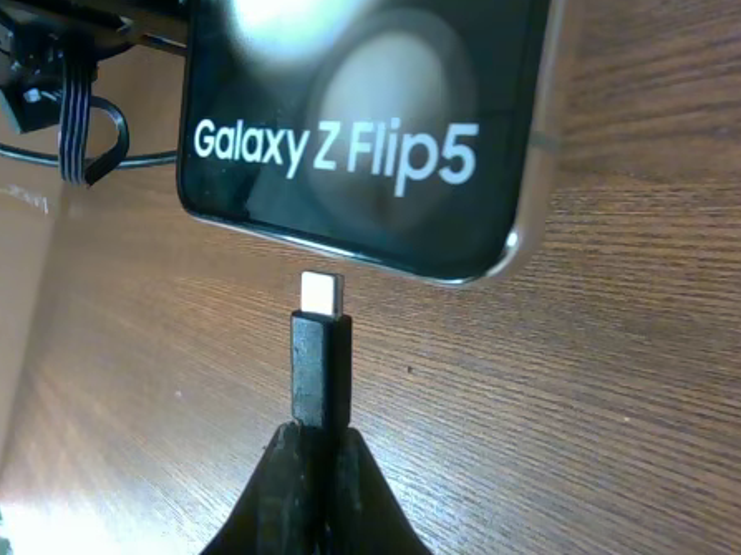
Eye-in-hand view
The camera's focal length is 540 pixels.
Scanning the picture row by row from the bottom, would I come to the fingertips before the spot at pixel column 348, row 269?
Yes.

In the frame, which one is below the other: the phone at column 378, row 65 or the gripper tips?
In the frame, the gripper tips are below the phone at column 378, row 65.

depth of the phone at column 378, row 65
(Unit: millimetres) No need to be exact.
About 71 mm.

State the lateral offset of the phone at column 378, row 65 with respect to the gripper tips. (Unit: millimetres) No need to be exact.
That's 7 mm to the right.

